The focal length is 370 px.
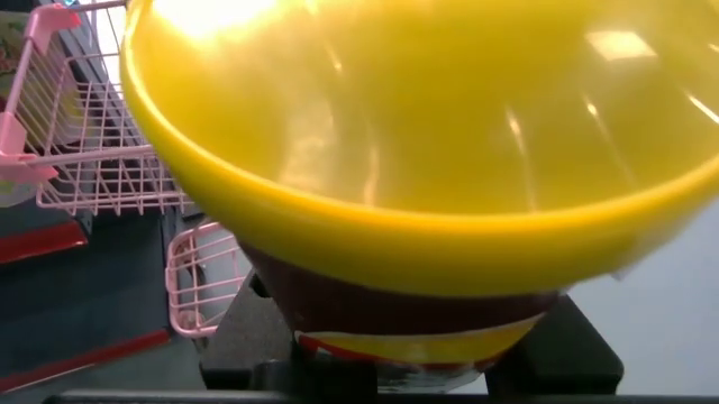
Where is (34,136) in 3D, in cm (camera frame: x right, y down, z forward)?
(-39.7, -8.1, 45.4)

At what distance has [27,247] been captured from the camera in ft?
1.86

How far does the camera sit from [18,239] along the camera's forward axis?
55.7 centimetres

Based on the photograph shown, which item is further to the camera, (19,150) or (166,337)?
(166,337)

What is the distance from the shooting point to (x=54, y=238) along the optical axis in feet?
1.88

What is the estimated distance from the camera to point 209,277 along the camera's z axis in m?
1.01

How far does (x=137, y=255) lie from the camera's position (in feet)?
3.14

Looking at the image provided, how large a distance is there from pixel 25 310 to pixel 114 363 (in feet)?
0.76

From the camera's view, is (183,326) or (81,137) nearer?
(81,137)

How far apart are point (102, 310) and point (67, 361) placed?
0.397ft

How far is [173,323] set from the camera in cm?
86.7

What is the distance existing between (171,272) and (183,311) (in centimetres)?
10.8

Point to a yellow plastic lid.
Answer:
(416, 135)

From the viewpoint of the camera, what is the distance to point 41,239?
0.57 metres

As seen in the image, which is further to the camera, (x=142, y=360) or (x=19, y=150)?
(x=142, y=360)

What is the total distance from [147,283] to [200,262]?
0.13 meters

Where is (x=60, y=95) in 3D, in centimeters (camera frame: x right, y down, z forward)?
(-41.7, -14.9, 51.8)

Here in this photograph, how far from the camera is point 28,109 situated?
1.473ft
